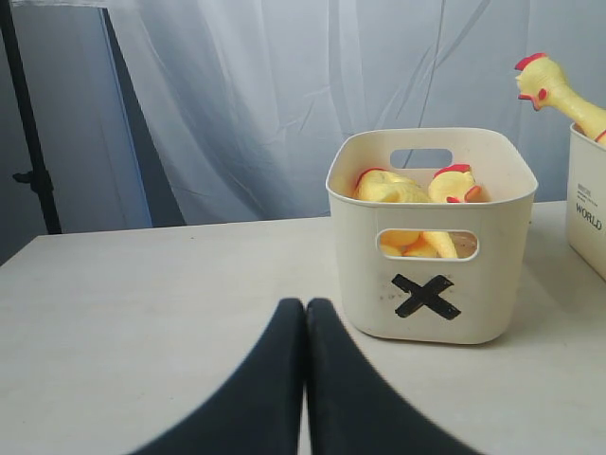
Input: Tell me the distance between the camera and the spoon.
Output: I can't answer that: there isn't a spoon in the photo.
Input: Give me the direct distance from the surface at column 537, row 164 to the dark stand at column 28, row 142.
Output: 91.0 cm
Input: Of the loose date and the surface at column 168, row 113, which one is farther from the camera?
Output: The camera can't see the loose date from here.
